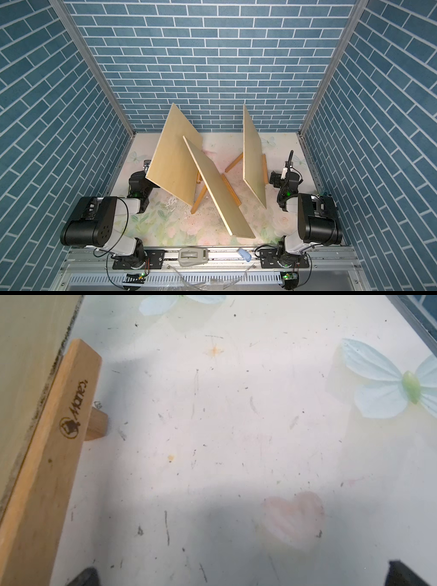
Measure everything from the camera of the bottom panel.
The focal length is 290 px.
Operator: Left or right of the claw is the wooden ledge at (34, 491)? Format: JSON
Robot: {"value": "left"}
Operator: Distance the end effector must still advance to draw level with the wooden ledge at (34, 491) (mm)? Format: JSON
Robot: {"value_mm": 30}
